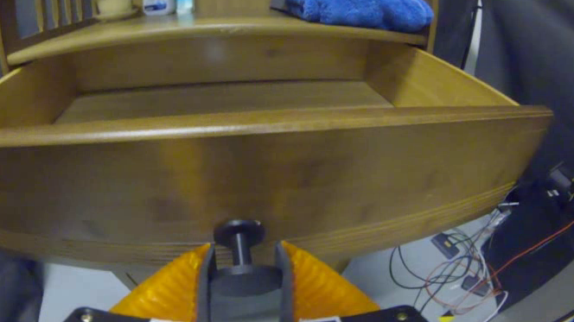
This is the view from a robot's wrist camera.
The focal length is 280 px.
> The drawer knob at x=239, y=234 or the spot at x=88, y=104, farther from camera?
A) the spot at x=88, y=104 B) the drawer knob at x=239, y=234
A) the spot at x=88, y=104
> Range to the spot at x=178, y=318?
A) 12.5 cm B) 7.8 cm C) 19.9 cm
B) 7.8 cm
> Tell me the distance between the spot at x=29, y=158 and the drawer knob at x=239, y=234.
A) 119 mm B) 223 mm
A) 119 mm
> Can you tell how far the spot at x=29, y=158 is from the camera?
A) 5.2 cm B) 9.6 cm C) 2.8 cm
B) 9.6 cm
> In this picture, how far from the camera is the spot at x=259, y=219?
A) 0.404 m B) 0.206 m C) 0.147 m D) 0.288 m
C) 0.147 m
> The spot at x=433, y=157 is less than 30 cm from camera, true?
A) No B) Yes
B) Yes
